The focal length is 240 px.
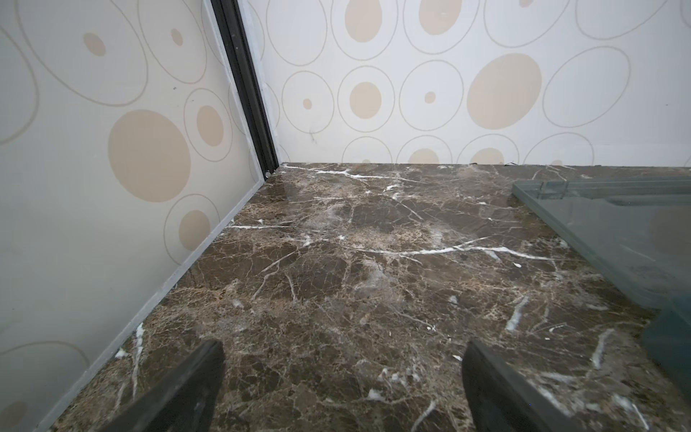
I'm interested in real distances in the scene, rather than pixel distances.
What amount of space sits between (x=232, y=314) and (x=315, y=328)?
0.273 feet

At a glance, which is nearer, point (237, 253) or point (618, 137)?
point (237, 253)

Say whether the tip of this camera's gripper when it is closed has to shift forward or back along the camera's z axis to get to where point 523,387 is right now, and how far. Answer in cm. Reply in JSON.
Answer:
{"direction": "back", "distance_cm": 2.6}

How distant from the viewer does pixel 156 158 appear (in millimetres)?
303

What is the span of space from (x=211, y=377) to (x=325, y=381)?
117 mm

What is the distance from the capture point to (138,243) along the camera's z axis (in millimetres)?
284

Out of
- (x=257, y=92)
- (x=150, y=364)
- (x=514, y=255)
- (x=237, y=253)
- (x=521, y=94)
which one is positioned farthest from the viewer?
(x=257, y=92)

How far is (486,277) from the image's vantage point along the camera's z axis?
238 mm

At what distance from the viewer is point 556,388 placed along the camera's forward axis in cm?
16.4

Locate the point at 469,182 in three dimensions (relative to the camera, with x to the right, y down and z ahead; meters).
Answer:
(0.195, -0.047, 0.374)

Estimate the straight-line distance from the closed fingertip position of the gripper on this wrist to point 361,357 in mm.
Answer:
111

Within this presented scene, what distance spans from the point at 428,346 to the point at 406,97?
37.3 cm

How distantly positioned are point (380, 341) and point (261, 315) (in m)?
0.11

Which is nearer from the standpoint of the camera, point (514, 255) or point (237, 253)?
point (514, 255)

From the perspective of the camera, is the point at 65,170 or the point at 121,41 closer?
the point at 65,170

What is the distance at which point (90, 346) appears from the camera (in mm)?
242

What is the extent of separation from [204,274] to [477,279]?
29.1 cm

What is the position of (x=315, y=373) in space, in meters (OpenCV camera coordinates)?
(-0.021, 0.113, 0.185)

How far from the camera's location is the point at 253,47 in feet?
1.42

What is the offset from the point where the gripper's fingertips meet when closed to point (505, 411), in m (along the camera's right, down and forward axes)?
(0.048, 0.004, -0.024)

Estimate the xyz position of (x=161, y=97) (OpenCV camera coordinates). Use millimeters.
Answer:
(-229, -139, 306)

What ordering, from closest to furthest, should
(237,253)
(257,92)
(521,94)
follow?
(237,253), (521,94), (257,92)

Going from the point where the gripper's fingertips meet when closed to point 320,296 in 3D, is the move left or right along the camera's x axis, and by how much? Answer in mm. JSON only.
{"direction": "left", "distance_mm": 22}

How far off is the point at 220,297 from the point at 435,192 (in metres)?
0.31

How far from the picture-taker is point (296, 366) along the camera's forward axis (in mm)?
190

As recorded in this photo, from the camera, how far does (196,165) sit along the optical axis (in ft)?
1.19

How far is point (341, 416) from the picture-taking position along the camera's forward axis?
16.3 centimetres
